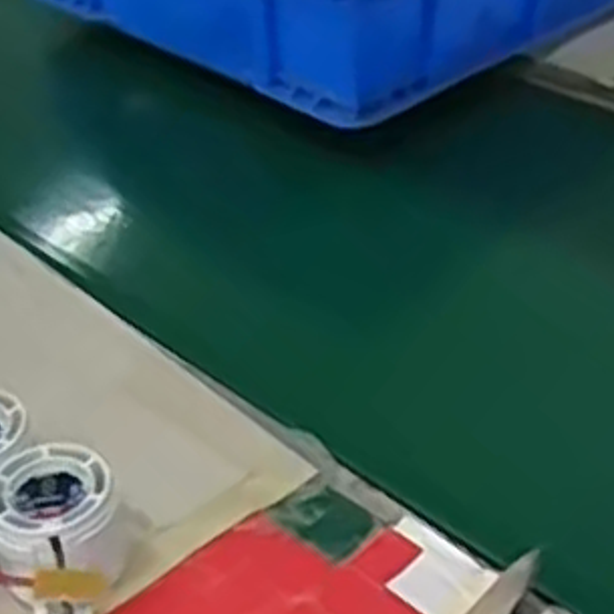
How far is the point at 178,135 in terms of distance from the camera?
1194mm

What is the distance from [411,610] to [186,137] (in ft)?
2.399

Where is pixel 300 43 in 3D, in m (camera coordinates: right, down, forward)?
(-0.004, -0.179, 0.835)

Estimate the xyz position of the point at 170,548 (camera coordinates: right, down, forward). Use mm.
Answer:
(-63, 110, 561)

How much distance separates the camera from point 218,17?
0.890 meters

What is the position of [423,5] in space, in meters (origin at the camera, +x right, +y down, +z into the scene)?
(0.077, -0.200, 0.819)

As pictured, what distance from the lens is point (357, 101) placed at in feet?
2.707

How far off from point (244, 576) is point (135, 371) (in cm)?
15.8

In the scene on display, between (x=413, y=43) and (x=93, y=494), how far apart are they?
0.428 meters

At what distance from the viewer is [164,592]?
1.777 ft

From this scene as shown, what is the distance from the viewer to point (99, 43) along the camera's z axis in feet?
3.610

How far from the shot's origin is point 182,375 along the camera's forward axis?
0.661 m

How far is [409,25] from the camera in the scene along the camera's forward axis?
81.3cm

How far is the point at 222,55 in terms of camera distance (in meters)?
0.899

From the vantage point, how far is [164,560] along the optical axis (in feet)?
1.824

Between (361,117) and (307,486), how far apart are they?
0.324m
